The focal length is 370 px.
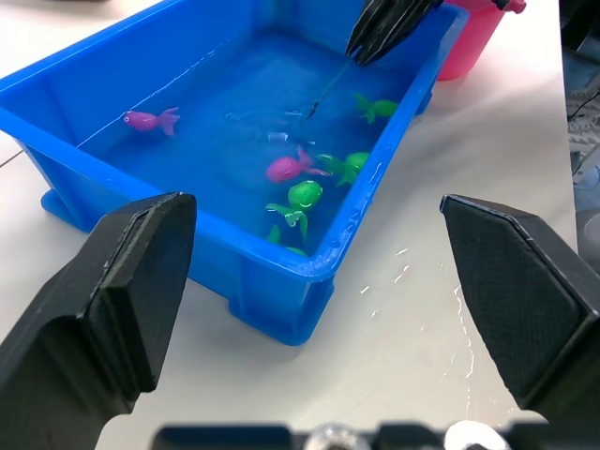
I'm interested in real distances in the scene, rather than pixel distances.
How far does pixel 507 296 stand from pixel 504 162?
0.294m

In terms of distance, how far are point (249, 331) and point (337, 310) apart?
0.053 m

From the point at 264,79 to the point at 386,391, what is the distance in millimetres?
263

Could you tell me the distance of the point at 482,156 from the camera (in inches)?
12.67

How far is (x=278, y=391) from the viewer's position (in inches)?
7.39

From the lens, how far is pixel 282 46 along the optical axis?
35.5 cm

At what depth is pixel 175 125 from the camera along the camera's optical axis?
27.0cm

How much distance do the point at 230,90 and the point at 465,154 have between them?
0.688 feet

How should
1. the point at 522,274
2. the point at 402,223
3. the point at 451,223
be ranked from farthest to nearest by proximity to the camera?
1. the point at 402,223
2. the point at 451,223
3. the point at 522,274

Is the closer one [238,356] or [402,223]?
[238,356]

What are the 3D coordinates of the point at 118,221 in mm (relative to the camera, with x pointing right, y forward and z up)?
(-34, 70, 0)

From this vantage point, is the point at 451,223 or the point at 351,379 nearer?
the point at 451,223

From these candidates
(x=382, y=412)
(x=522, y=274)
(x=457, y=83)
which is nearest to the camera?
(x=522, y=274)

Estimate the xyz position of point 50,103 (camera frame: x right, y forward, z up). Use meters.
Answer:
(-0.135, 0.201, 0.066)

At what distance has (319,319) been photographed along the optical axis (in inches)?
7.77

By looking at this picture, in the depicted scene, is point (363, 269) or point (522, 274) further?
point (363, 269)

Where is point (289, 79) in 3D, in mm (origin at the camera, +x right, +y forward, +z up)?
(-6, 327, 128)

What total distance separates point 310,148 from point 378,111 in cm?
7.6

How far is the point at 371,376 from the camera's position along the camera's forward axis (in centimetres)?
19.7

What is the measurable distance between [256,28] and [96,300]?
354 millimetres

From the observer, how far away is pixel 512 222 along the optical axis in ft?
0.235

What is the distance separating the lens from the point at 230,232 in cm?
14.5

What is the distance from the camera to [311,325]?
0.192 m
